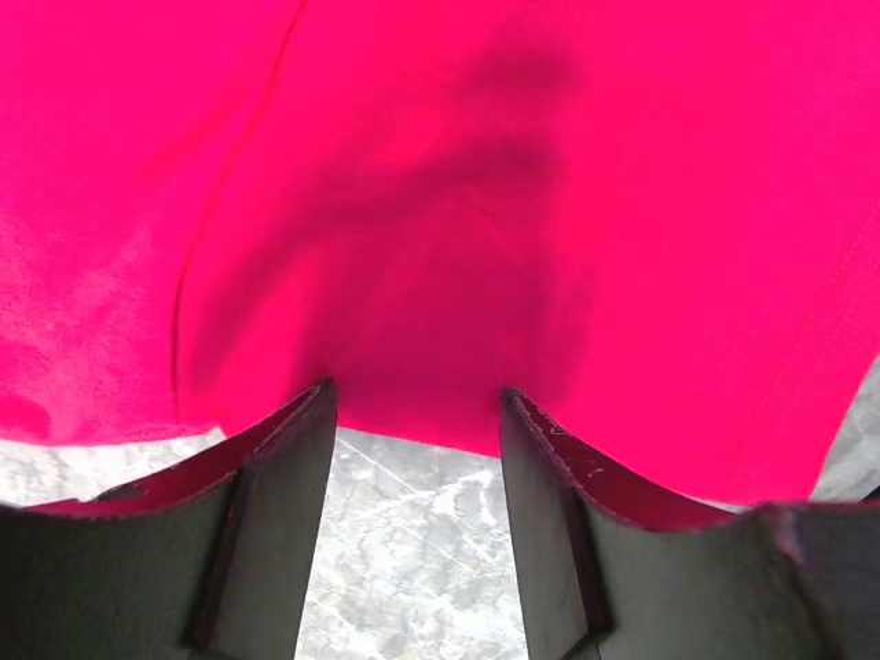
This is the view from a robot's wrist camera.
* **the red cloth at pixel (600, 206) lateral offset (mm):** right 44
* **the red cloth at pixel (600, 206) distance along gripper axis (mm):** 23
